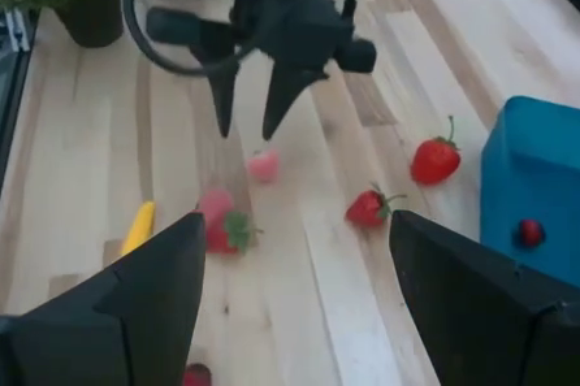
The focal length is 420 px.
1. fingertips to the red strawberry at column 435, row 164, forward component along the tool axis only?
27 cm
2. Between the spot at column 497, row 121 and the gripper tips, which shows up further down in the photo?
The gripper tips
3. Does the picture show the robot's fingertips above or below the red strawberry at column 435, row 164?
Below
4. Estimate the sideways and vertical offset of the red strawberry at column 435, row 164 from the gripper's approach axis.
Right by 15 cm and down by 9 cm
